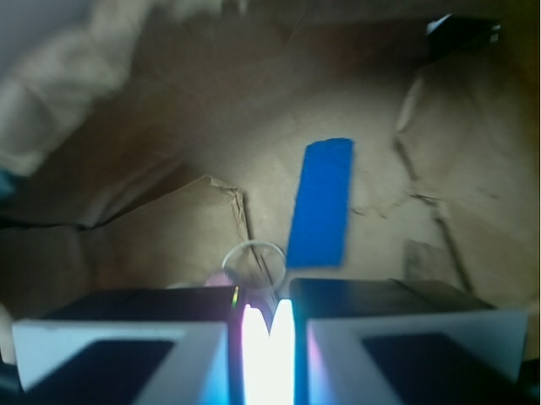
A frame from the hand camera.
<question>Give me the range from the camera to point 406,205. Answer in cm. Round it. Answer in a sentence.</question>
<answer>The camera sees point 406,205 at a depth of 16 cm.</answer>
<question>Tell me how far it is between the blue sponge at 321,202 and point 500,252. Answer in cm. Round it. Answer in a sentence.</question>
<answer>As the crow flies, the blue sponge at 321,202 to point 500,252 is 10 cm.</answer>
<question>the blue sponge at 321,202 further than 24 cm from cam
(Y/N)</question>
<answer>N</answer>
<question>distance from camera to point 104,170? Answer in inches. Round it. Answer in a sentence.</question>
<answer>Measured from the camera, point 104,170 is 6 in away.</answer>
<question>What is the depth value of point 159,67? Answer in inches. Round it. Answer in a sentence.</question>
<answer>From the viewpoint of this photo, point 159,67 is 4 in away.</answer>
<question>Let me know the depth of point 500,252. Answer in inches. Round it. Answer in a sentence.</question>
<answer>The z-distance from the camera to point 500,252 is 6 in.</answer>
